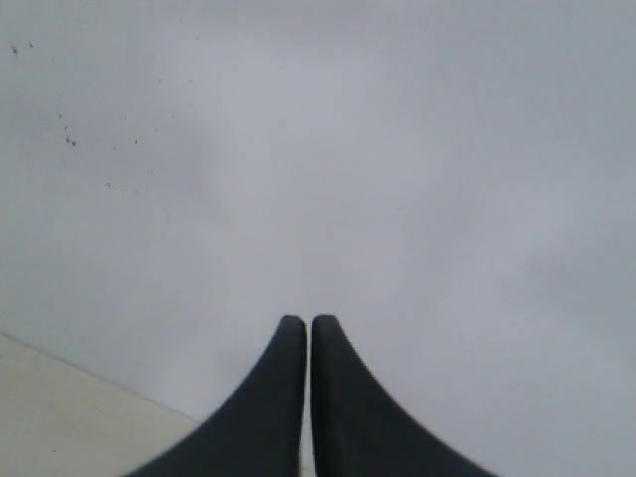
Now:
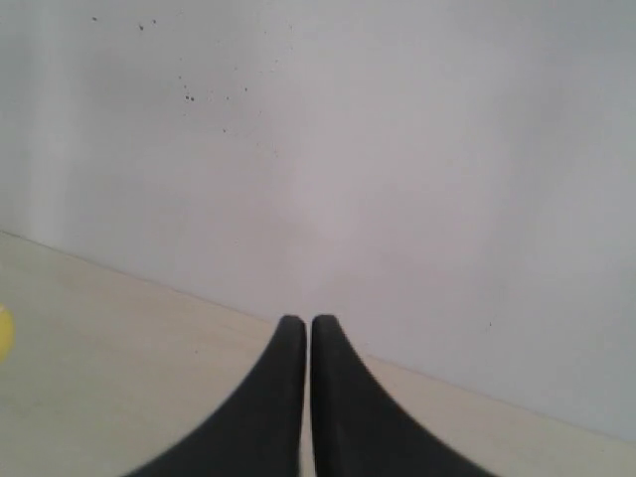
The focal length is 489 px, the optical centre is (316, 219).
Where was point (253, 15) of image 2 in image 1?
[149, 62]
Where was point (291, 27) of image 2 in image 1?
[191, 84]
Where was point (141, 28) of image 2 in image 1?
[15, 51]
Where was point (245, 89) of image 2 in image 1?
[136, 143]
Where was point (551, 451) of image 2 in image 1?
out of view
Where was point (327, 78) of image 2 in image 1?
[228, 147]
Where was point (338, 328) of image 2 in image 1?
on the gripper
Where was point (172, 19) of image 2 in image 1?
[53, 48]
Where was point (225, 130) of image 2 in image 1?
[109, 183]
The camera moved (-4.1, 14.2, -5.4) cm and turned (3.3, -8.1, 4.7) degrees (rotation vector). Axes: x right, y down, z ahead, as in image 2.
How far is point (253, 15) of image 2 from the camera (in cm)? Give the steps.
Same point in image 1: (149, 62)
Lens distortion: small
Corrected for the turn = (149, 62) rotated by (-3.3, 8.1, -4.7) degrees = (215, 108)
Shift in y = 108 − 15 = 93 px
Pixels from centre = 108 − 219 = -111 px
Depth = (focal length × move down − pixels from centre × move ahead) / shift = (489 × 14.2 − (-111) × (-5.4)) / 93 = (6943.8 − 599.4) / 93 = 6344.4 / 93 = 68.2 cm
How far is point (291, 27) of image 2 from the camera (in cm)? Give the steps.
Same point in image 1: (191, 84)
Lens distortion: small
Corrected for the turn = (191, 84) rotated by (-3.3, 8.1, -4.7) degrees = (255, 124)
Shift in y = 124 − 27 = 97 px
Pixels from centre = 124 − 219 = -95 px
Depth = (focal length × move down − pixels from centre × move ahead) / shift = (489 × 14.2 − (-95) × (-5.4)) / 97 = (6943.8 − 513) / 97 = 6430.8 / 97 = 66.3 cm
